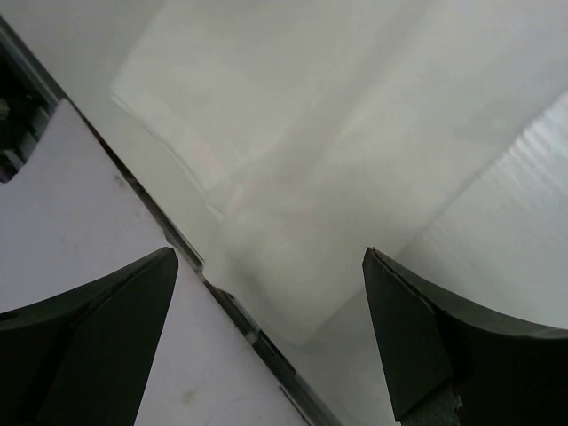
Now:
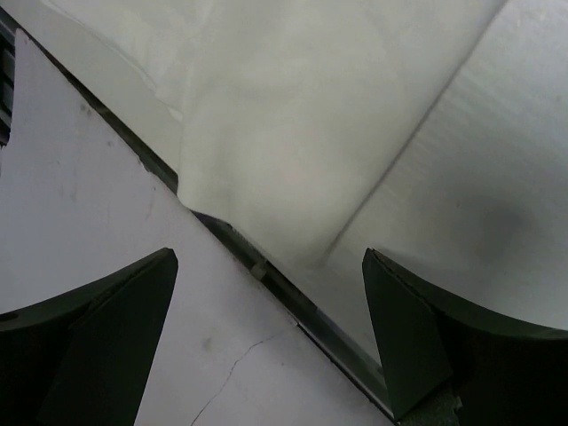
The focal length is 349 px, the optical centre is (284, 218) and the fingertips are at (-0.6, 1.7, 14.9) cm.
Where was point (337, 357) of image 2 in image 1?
[307, 415]
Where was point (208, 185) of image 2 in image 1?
[232, 268]
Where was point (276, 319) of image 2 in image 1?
[260, 380]
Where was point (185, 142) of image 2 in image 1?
[220, 236]
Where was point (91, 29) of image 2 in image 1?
[150, 129]
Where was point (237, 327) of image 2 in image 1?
[222, 384]
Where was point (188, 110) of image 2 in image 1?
[231, 215]
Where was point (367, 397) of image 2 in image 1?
out of view
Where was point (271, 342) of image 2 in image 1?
[251, 399]
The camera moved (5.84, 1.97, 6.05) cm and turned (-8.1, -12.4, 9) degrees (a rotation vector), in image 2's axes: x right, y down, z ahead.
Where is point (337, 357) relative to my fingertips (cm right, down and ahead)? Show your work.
In image 1: (307, 415)
Lens distortion: small
With the camera's turn undone = (307, 415) rotated by (8.1, 12.4, -9) degrees = (408, 350)
Shift in x = 408 - 337 = 71 px
Pixels from centre = 408 - 284 = 124 px
Depth = (focal length × move right - pixels from centre × move ahead) / shift = (349 × 5.84 - 124 × 6.05) / 71 = (2038.16 - 750.2) / 71 = 1287.96 / 71 = 18.1 cm
Right of the camera = (x - centre x) × depth / focal length = (337 - 284) × 18.1 / 349 = 2.7 cm
Down from the camera = (y - centre y) × depth / focal length = (357 - 218) × 18.1 / 349 = 7.2 cm
From the fingertips = (right, down, depth) - fingertips = (2.7, 7.2, 18.1) - (-0.6, 1.7, 14.9) = (3.3, 5.5, 3.2) cm
Between the fingers? no
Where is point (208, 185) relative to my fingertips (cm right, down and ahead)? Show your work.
In image 1: (232, 268)
Lens distortion: small
With the camera's turn undone = (232, 268) rotated by (8.1, 12.4, -9) degrees = (312, 220)
Shift in x = 312 - 208 = 104 px
Pixels from centre = 312 - 284 = 28 px
Depth = (focal length × move right - pixels from centre × move ahead) / shift = (349 × 5.84 - 28 × 6.05) / 104 = (2038.16 - 169.4) / 104 = 1868.76 / 104 = 18.0 cm
Right of the camera = (x - centre x) × depth / focal length = (208 - 284) × 18.0 / 349 = -3.9 cm
Down from the camera = (y - centre y) × depth / focal length = (185 - 218) × 18.0 / 349 = -1.7 cm
From the fingertips = (right, down, depth) - fingertips = (-3.9, -1.7, 18.0) - (-0.6, 1.7, 14.9) = (-3.3, -3.4, 3.1) cm
Between the fingers? no
